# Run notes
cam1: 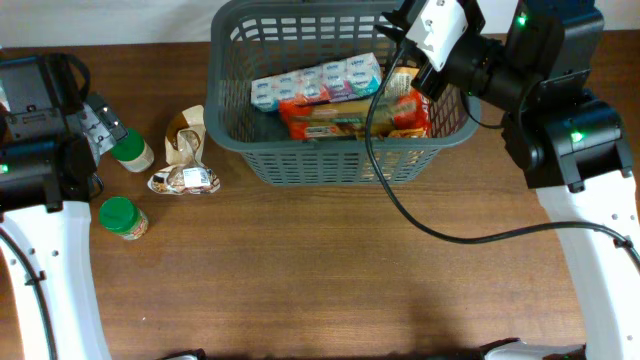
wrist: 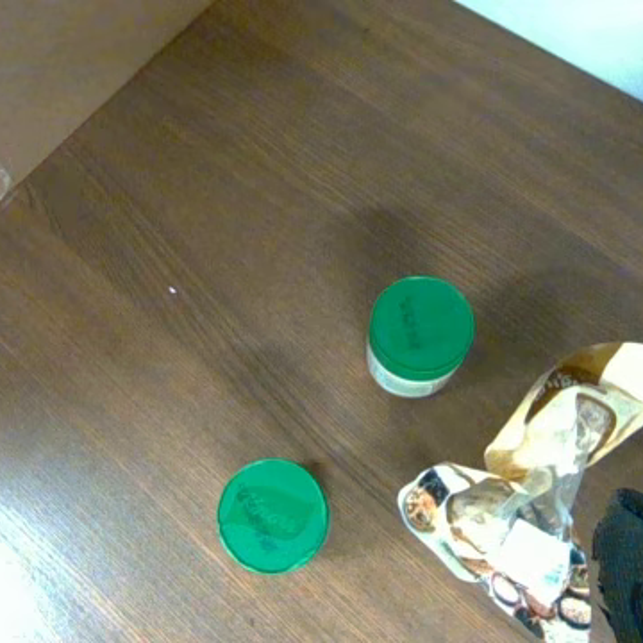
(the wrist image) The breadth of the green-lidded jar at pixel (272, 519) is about 6.6 cm.
